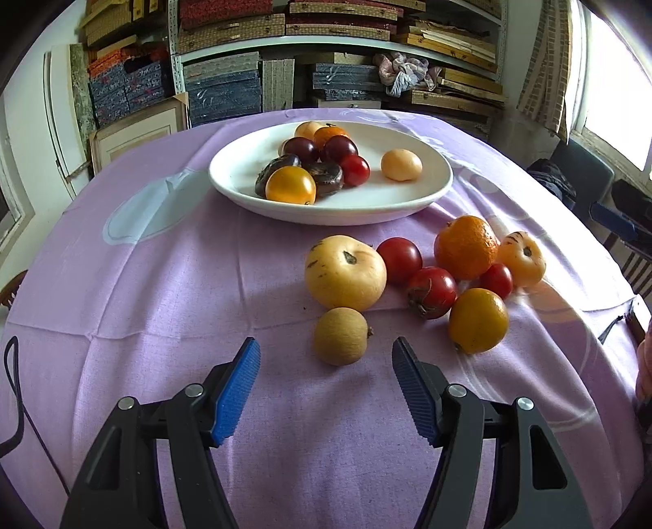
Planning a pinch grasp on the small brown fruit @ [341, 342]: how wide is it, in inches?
1.0 in.
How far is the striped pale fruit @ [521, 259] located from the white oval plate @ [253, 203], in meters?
0.207 m.
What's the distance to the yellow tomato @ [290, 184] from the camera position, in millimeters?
173 mm.
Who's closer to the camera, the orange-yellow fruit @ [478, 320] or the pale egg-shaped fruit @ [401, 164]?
The orange-yellow fruit.
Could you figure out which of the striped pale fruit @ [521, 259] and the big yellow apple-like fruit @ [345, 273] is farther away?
The striped pale fruit.
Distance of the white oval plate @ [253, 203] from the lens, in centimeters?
16.7 cm.
